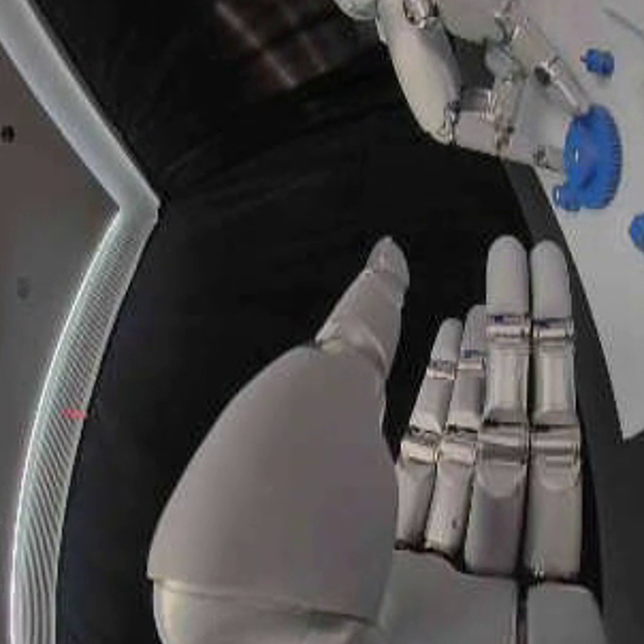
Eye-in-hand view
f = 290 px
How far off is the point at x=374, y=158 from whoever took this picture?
About 115.4 cm.

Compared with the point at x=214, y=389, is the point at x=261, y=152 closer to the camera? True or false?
False.

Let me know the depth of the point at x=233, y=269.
About 108.2 cm.

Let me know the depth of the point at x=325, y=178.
About 119.0 cm.

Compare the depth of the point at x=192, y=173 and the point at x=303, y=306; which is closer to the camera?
The point at x=303, y=306.

